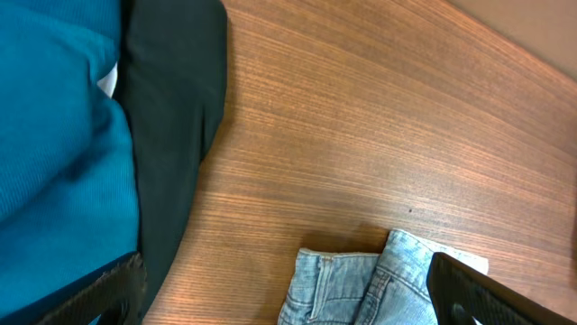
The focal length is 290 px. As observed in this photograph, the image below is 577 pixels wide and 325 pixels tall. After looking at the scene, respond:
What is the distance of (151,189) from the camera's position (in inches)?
7.09

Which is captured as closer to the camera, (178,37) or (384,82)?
(178,37)

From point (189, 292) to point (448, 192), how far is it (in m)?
0.263

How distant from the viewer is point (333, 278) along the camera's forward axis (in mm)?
229

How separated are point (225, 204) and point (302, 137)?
0.082 metres

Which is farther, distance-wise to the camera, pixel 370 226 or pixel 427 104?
pixel 427 104

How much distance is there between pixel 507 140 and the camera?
33.9cm

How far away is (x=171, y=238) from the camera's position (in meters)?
0.184

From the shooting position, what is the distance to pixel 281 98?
237mm

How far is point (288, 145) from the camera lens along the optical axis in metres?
0.239

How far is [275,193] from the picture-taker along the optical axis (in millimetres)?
234

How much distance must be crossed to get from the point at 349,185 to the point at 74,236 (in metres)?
0.199

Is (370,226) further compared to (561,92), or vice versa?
(561,92)

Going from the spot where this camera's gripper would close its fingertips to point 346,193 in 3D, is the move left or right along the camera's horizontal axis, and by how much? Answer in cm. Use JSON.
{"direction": "right", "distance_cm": 5.1}

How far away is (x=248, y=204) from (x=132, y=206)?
0.263 ft

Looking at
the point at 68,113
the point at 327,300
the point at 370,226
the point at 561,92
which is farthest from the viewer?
the point at 561,92

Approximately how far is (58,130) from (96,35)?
0.058m

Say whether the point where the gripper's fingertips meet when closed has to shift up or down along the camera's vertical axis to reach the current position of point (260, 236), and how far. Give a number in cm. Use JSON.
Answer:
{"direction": "down", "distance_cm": 2.3}

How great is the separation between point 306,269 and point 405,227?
11.5 centimetres

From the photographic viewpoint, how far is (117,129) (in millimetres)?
172

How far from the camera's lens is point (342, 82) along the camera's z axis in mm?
258

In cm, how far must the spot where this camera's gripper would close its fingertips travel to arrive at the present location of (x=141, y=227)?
12.5

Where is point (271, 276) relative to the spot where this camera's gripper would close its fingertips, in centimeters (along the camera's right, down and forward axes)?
(-1.3, 5.6, 13.6)

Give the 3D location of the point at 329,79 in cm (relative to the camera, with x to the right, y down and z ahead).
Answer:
(3.5, -7.2, 25.3)

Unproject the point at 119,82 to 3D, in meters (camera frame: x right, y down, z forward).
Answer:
(-0.107, -0.051, 0.182)

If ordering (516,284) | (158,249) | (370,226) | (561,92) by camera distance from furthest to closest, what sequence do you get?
(561,92), (516,284), (370,226), (158,249)

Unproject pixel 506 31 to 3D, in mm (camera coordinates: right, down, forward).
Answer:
(250, -152, 333)
